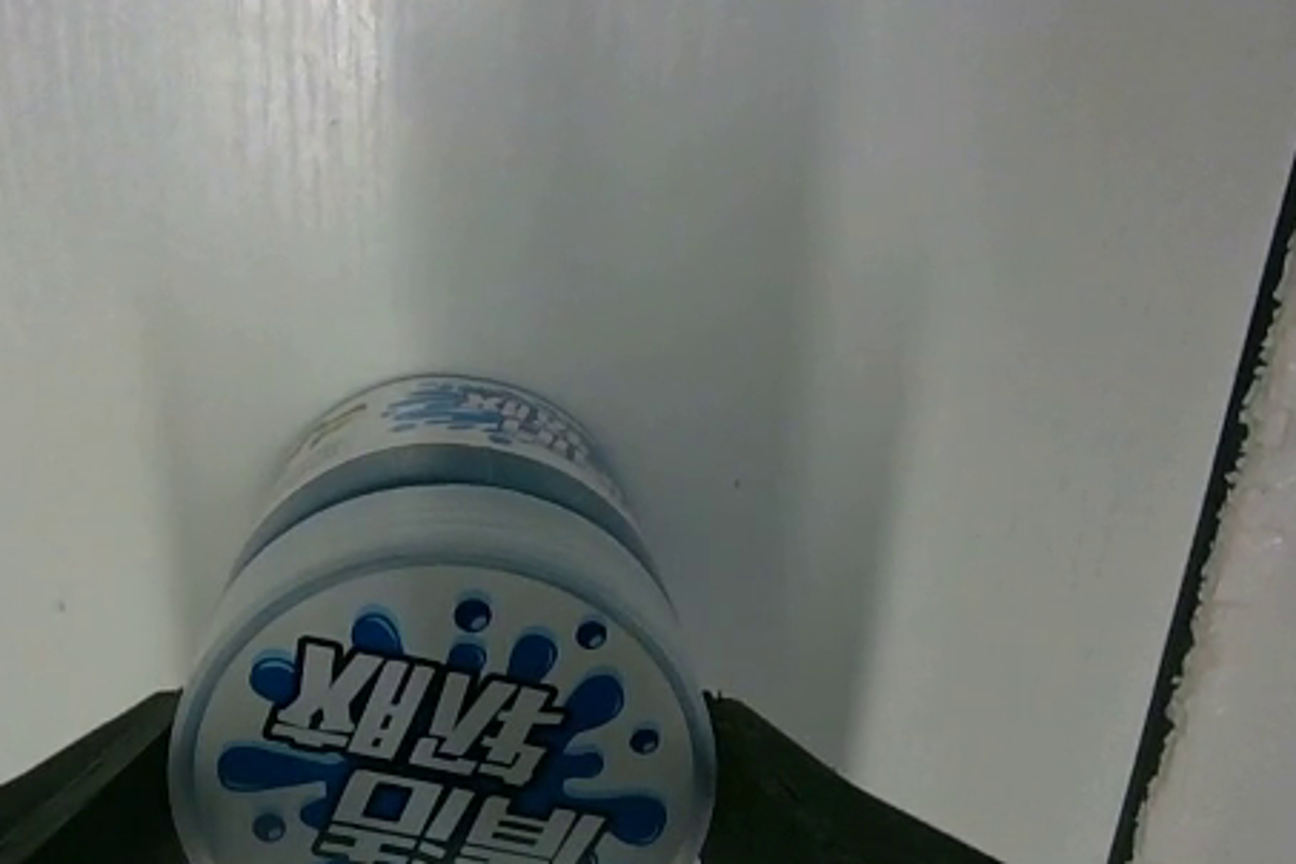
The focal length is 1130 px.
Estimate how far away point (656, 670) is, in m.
0.123
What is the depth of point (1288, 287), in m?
0.176
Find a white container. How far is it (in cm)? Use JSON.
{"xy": [444, 759], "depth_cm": 12.6}
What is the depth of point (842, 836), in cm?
9.3
